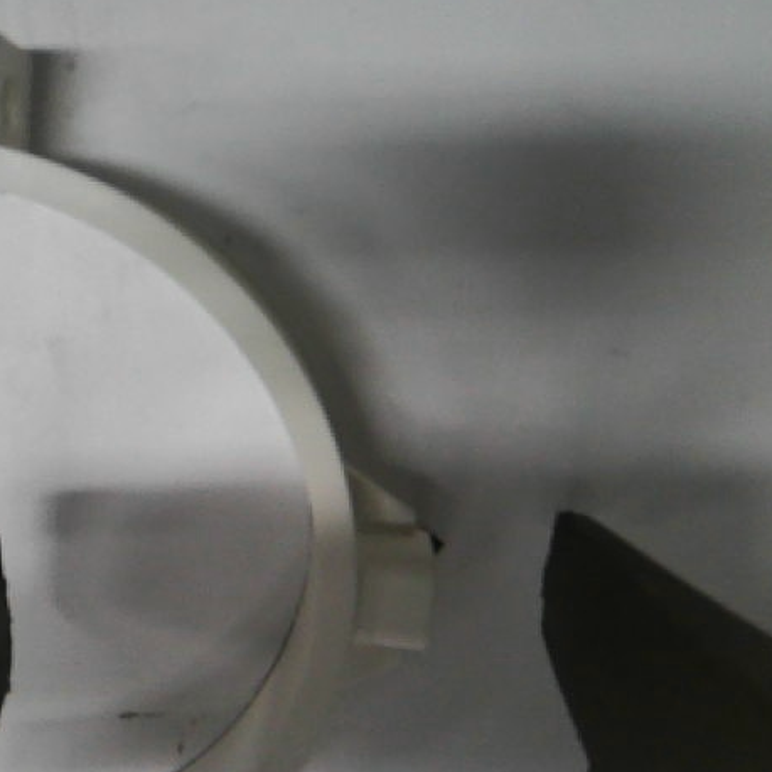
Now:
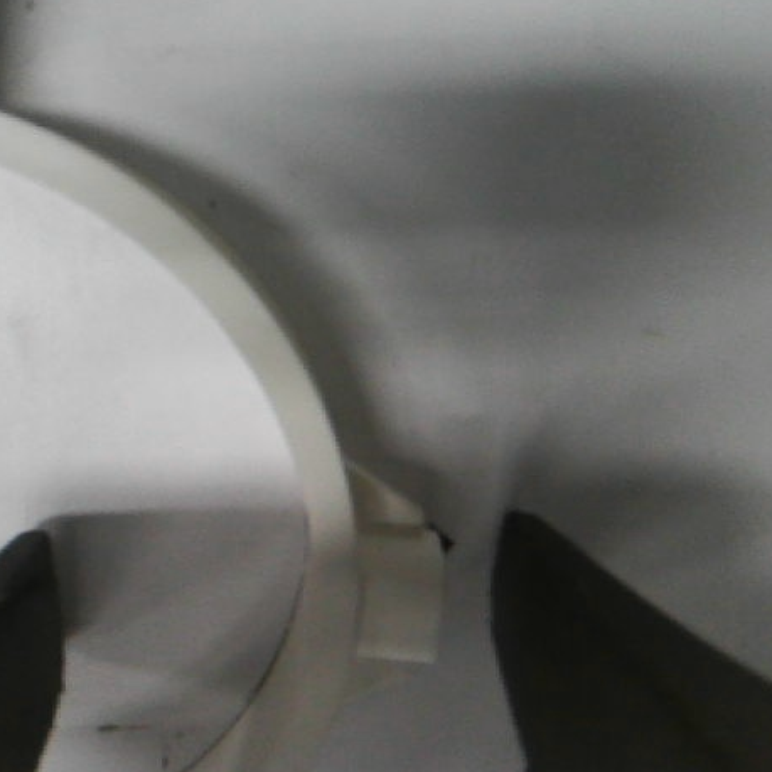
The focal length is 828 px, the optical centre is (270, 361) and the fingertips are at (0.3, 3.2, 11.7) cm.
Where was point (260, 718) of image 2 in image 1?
[268, 704]
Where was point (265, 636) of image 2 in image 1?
[274, 624]
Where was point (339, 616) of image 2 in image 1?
[341, 605]
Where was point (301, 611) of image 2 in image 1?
[306, 601]
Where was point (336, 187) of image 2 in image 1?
[339, 224]
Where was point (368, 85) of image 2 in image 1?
[369, 135]
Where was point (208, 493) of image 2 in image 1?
[220, 490]
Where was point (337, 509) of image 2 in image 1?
[339, 506]
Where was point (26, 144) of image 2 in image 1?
[66, 186]
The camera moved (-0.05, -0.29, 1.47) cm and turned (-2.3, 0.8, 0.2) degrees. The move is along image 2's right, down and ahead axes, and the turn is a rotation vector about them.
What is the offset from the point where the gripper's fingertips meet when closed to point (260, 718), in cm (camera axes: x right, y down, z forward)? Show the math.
Match in image 1: (268, 704)
Lens distortion: small
Without the rotation = (268, 704) rotated by (2.3, -0.8, -0.2) degrees = (258, 666)
Disparity in y = 666 - 718 = -52 px
Pixels from centre = 666 - 361 = 305 px
Depth = (focal length × move down - pixels from centre × move ahead) / disparity = (828 × (-0.29) - 305 × 1.47) / (-52) = (-240.12 - 448.35) / (-52) = -688.47 / (-52) = 13.2 cm
Right of the camera = (x - centre x) × depth / focal length = (260 - 270) × 13.2 / 828 = -0.2 cm
Down from the camera = (y - centre y) × depth / focal length = (718 - 361) × 13.2 / 828 = 5.7 cm
From the fingertips = (right, down, depth) - fingertips = (-0.2, 5.7, 13.2) - (0.3, 3.2, 11.7) = (-0.5, 2.5, 1.5) cm
If I closed now, would that point be between the fingertips? no
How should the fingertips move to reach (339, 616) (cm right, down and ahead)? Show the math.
Match in image 1: (341, 605)
Lens distortion: small
Without the rotation = (341, 605) rotated by (2.3, -0.8, -0.2) degrees = (329, 569)
Disparity in y = 569 - 616 = -47 px
Pixels from centre = 569 - 361 = 208 px
Depth = (focal length × move down - pixels from centre × move ahead) / disparity = (828 × (-0.29) - 208 × 1.47) / (-47) = (-240.12 - 305.76) / (-47) = -545.88 / (-47) = 11.6 cm
Right of the camera = (x - centre x) × depth / focal length = (339 - 270) × 11.6 / 828 = 1.0 cm
Down from the camera = (y - centre y) × depth / focal length = (616 - 361) × 11.6 / 828 = 3.6 cm
From the fingertips = (right, down, depth) - fingertips = (1.0, 3.6, 11.6) - (0.3, 3.2, 11.7) = (0.7, 0.4, -0.1) cm
If I closed now, would that point be between the fingertips? yes
